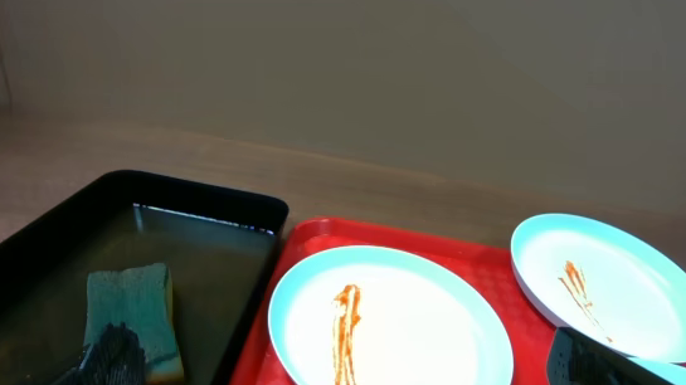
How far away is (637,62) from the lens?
52.9 cm

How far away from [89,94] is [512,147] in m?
0.63

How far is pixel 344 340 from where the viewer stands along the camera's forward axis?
0.992ft

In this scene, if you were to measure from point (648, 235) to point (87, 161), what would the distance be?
0.74 m

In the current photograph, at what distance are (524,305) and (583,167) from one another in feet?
1.07

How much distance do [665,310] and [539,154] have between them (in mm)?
276

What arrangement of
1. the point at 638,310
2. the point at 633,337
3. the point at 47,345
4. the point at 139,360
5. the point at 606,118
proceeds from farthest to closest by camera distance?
the point at 606,118 > the point at 638,310 > the point at 633,337 > the point at 47,345 > the point at 139,360

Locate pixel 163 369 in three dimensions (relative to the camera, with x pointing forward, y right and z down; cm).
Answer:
(23.9, -10.7, 10.6)

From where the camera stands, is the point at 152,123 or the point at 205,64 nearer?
the point at 205,64

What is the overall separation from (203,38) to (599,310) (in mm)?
564

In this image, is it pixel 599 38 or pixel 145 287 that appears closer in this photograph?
pixel 145 287

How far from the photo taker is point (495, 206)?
55.4cm

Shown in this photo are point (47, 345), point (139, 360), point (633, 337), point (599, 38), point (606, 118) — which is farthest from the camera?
point (606, 118)

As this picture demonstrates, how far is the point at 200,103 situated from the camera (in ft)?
1.97

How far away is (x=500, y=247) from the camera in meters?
0.46

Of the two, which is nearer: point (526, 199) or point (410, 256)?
point (410, 256)

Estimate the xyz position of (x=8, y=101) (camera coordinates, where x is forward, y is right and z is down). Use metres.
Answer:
(0.615, -0.502, -0.137)

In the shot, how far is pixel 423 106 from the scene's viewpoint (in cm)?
57.7

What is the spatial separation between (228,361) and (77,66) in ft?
1.74

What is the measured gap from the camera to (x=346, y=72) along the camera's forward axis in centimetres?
56.4

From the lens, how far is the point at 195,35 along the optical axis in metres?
0.56

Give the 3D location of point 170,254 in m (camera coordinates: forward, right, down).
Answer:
(0.359, -0.152, 0.055)

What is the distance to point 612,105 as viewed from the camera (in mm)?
556
